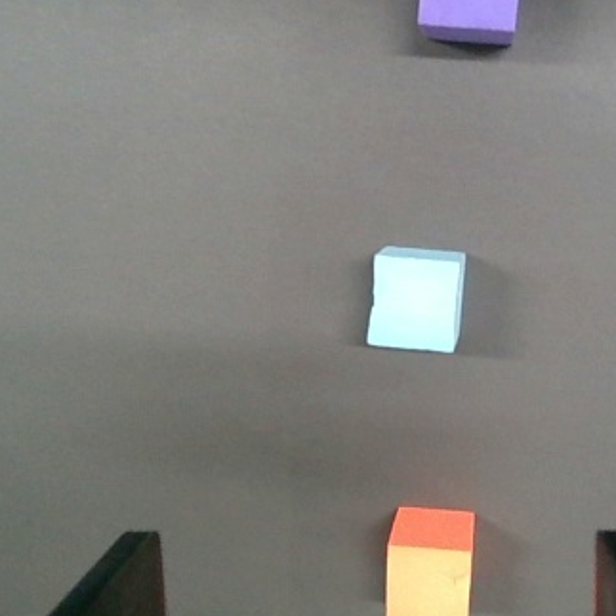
If the image is split into two equal columns numbered 0 and 1 from the left, which holds the blue block @ column 418, row 283, column 0 or column 1?

Column 1.

For someone facing the lens head-on, which arm, left or right, would have to reach across their body to touch the blue block @ column 418, row 283?

Right.

